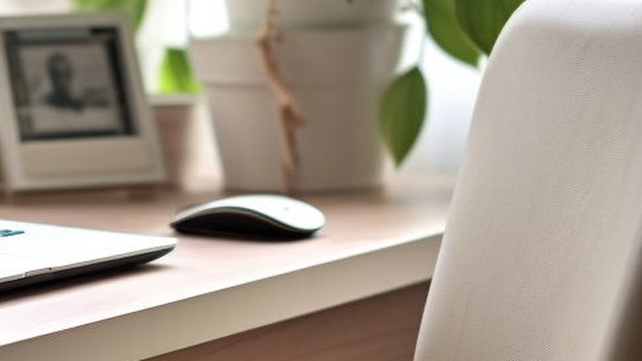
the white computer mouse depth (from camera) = 1.70 m
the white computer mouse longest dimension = 0.11 m
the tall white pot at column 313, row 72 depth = 1.98 m
